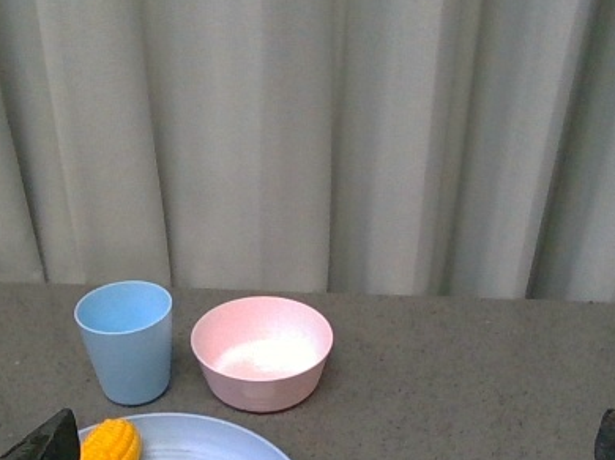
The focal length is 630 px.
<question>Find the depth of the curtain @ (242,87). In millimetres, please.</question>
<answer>~583 millimetres</answer>
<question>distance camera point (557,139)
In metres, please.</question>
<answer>~0.614 metres</answer>
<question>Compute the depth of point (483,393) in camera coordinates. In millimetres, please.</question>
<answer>~537 millimetres</answer>
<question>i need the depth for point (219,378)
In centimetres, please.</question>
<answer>~49.4 centimetres</answer>
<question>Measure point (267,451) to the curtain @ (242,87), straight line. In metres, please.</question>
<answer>~0.325 metres</answer>
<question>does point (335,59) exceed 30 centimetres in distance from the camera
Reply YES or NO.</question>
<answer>YES</answer>
